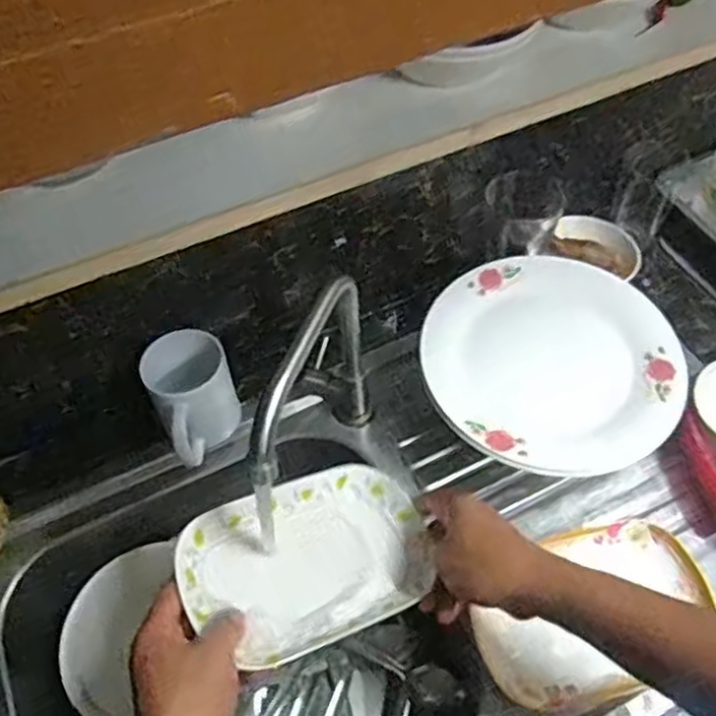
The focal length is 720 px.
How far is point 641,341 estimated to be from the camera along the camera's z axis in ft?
2.289

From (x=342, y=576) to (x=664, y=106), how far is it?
631 mm

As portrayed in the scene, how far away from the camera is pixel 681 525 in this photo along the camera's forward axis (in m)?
0.711

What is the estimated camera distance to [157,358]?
681 mm

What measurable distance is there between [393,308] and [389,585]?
0.325 m

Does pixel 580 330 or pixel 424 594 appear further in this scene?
pixel 580 330

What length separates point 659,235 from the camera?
874mm

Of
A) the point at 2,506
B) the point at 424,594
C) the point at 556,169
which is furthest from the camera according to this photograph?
the point at 556,169

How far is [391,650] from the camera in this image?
2.305 feet

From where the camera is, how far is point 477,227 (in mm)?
785

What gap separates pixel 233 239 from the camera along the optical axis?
0.664 meters

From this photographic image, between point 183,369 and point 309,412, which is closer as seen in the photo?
point 183,369

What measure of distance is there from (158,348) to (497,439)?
32.9 centimetres

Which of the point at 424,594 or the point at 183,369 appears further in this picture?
the point at 183,369

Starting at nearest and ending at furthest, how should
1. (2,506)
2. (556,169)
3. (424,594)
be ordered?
(424,594), (2,506), (556,169)

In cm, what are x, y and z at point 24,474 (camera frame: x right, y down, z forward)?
(-32.8, 11.4, 70.2)

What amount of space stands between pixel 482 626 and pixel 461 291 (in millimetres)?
323

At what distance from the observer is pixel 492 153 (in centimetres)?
73.9

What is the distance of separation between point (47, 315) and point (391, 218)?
0.348 metres

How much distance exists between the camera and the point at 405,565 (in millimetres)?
608

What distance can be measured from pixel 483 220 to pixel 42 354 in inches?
18.50

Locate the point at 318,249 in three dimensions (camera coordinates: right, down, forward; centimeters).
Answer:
(-4.0, -10.9, 72.2)

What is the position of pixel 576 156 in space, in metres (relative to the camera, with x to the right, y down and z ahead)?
(0.246, -0.228, 0.809)
